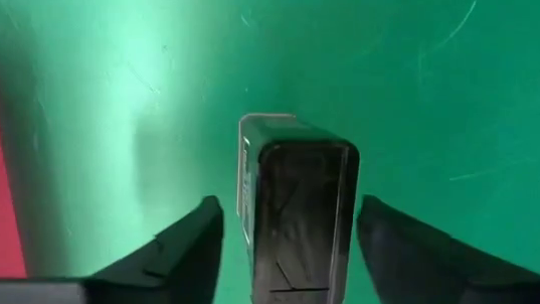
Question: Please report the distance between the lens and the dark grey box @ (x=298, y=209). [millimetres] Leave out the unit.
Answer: 89

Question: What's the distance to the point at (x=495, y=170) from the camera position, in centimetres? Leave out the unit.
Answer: 20.1

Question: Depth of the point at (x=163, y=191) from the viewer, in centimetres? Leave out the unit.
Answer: 17.2

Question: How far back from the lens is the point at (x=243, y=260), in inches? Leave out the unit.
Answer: 7.4

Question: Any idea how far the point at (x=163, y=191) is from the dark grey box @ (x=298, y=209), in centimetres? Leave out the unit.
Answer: 10.6

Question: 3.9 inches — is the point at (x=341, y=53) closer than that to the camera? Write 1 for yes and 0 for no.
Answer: 0

